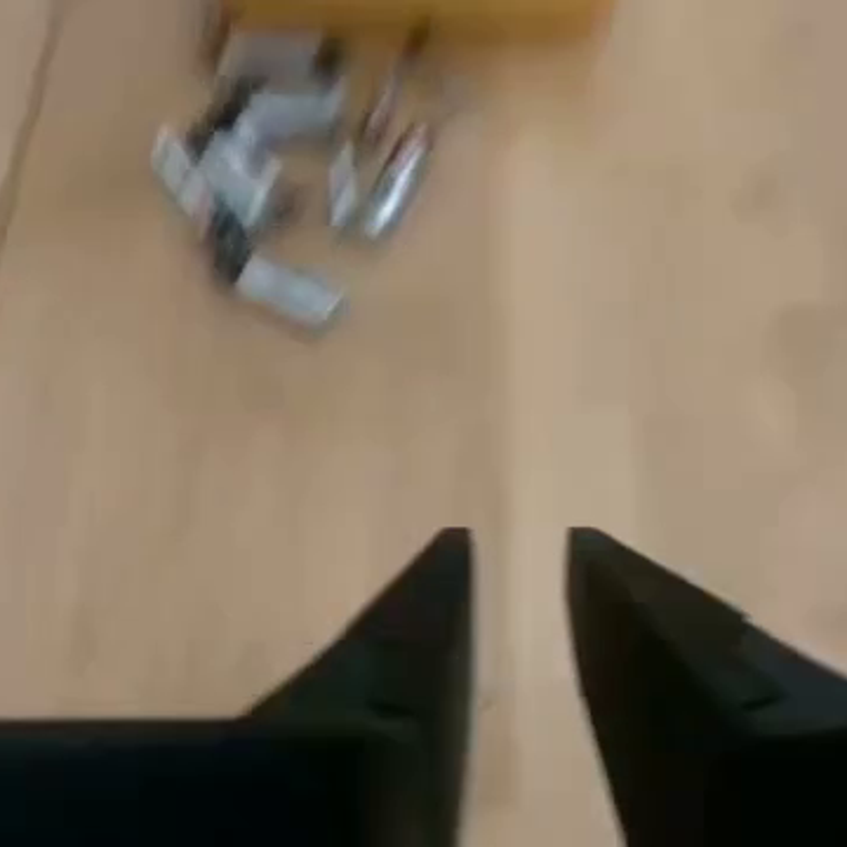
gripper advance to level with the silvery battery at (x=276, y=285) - 18.7cm
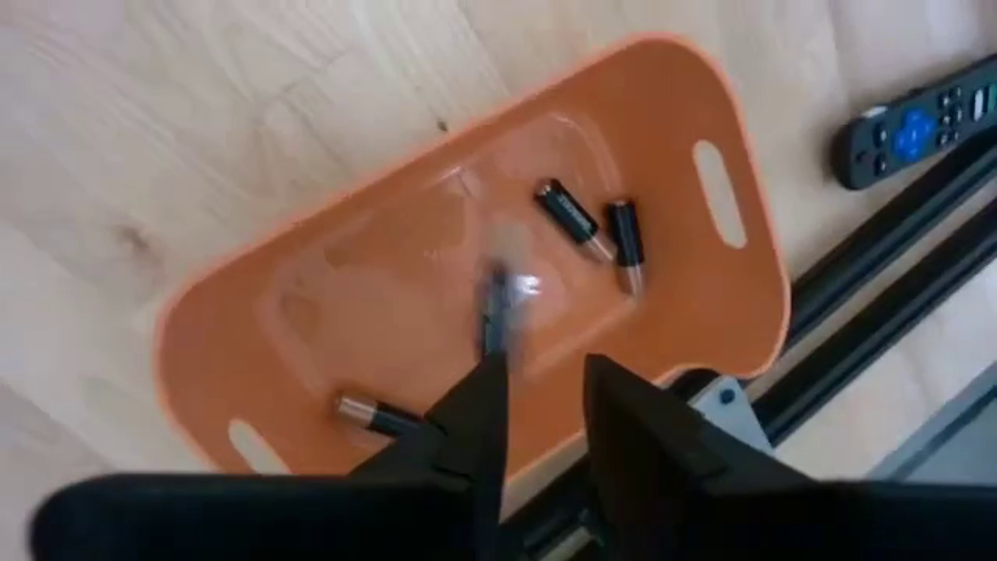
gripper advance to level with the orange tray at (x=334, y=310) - 11.2cm
